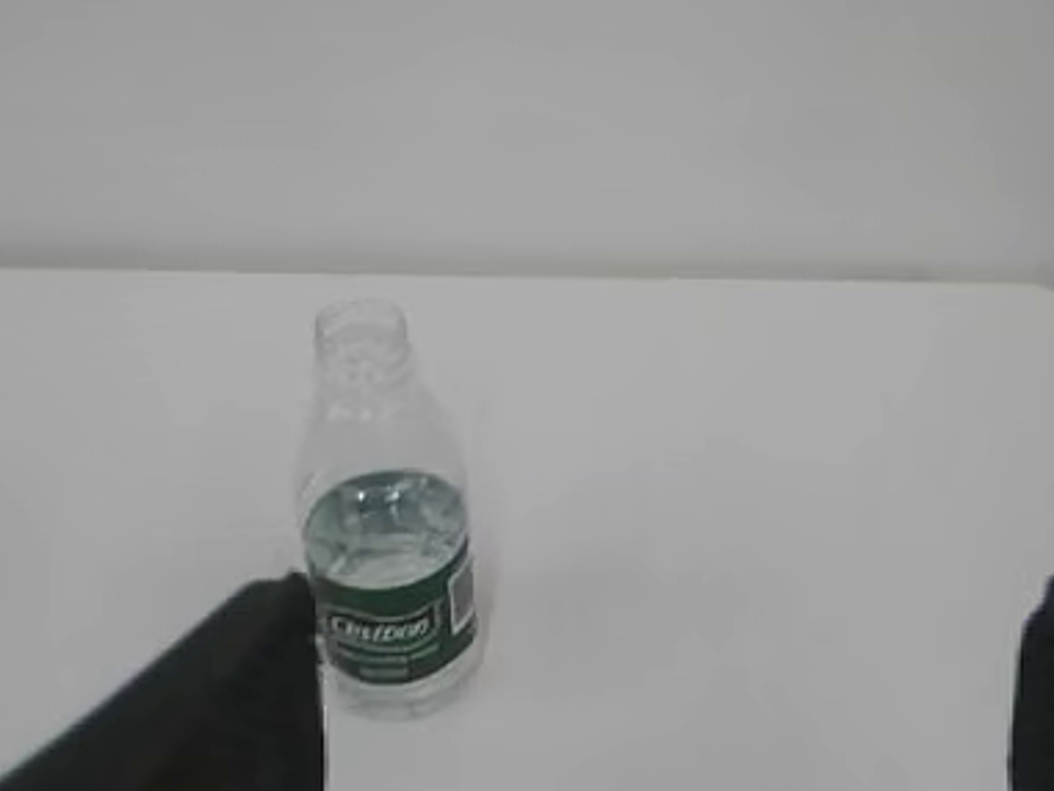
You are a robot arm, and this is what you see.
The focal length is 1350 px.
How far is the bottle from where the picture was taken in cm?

Approximately 44.7 cm.

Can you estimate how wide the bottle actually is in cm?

Approximately 5.5 cm.

